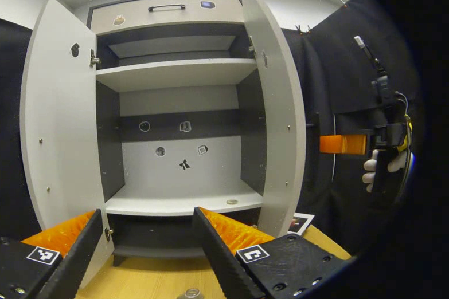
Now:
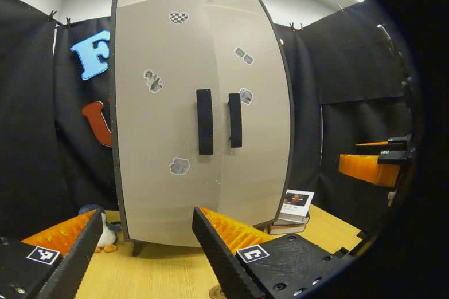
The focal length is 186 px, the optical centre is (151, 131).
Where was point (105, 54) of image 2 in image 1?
hidden
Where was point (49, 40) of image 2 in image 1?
hidden
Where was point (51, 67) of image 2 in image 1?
hidden
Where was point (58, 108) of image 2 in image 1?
hidden
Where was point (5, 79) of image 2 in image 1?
[10, 101]
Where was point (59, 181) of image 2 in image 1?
hidden
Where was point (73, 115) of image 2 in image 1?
hidden
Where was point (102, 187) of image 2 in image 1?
hidden
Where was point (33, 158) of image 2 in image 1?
hidden
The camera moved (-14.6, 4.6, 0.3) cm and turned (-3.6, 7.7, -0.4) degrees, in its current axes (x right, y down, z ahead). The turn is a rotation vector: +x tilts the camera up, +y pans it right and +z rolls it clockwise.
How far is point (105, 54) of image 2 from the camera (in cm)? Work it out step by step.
Same point in image 1: hidden, so can't triangulate
Depth ≈ 100.3 cm
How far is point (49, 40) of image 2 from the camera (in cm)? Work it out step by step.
Same point in image 1: hidden, so can't triangulate
Depth ≈ 86.5 cm
